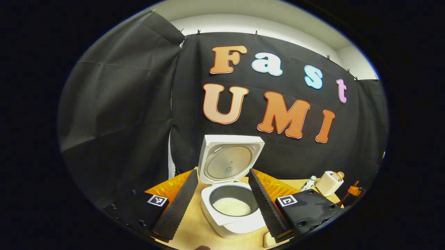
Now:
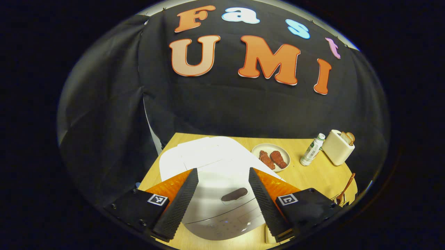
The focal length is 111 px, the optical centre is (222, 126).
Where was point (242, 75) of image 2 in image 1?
[260, 130]
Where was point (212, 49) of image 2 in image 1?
[240, 102]
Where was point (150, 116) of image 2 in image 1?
[173, 146]
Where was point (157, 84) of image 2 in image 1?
[187, 121]
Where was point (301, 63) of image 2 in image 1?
[309, 117]
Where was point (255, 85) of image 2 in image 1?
[268, 138]
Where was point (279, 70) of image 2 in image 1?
[289, 126]
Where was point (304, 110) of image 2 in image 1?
[305, 157]
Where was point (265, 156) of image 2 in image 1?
hidden
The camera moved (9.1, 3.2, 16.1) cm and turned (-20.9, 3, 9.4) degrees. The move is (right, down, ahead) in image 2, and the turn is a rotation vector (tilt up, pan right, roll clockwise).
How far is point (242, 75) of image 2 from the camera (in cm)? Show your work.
Same point in image 1: (260, 130)
Lens distortion: too large to triangulate
Depth ≈ 53.5 cm
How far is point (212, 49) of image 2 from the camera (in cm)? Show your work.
Same point in image 1: (240, 102)
Lens distortion: too large to triangulate
Depth ≈ 46.7 cm
